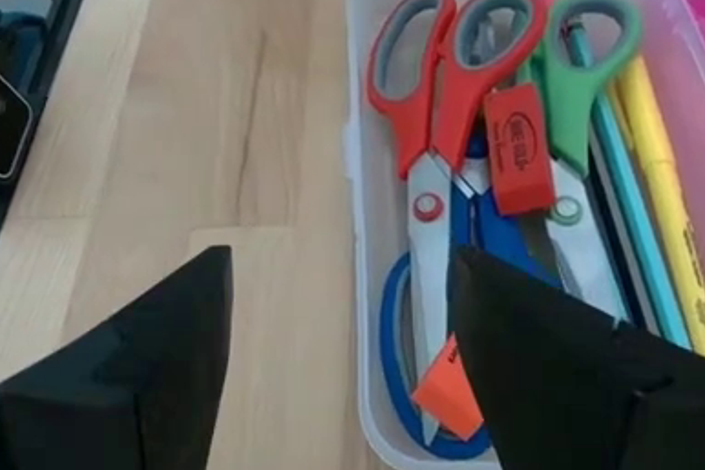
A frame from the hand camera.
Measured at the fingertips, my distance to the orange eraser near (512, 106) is 14.6 centimeters.
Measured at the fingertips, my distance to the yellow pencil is 18.1 centimeters.
